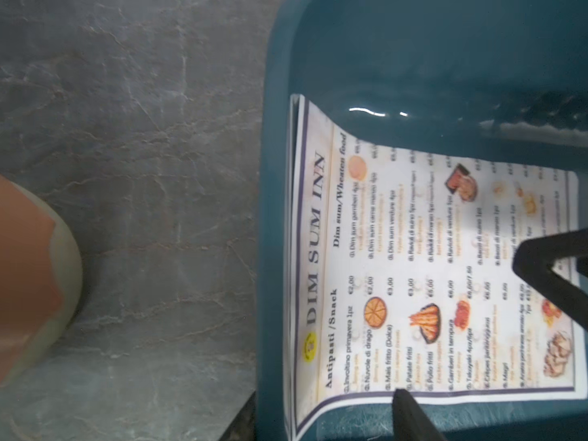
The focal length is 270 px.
**Assuming x increases rightward, does the teal bin located at (582, 86) have a smaller x-coordinate than the image's centre pixel?
(a) yes (b) no**
b

**Drag the teal bin located at (582, 86) horizontally toward the nearest side edge of the frame. Which of its sides is at the front, right or left?
(a) left (b) right**
b

